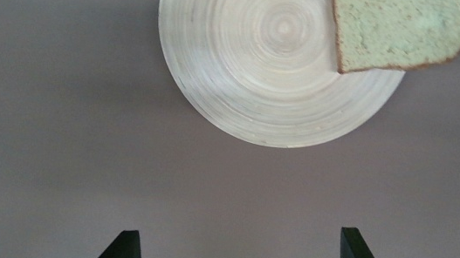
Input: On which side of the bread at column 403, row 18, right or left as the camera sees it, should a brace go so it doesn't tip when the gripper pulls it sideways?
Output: Left
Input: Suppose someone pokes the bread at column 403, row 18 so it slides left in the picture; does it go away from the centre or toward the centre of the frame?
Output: Toward the centre
